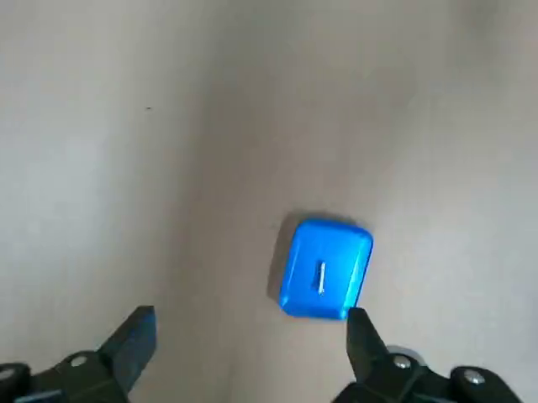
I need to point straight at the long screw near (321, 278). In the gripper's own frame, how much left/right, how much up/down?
Right by 58 mm; down by 46 mm.
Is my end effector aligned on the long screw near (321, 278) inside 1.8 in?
No.
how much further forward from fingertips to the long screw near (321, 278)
About 175 mm.
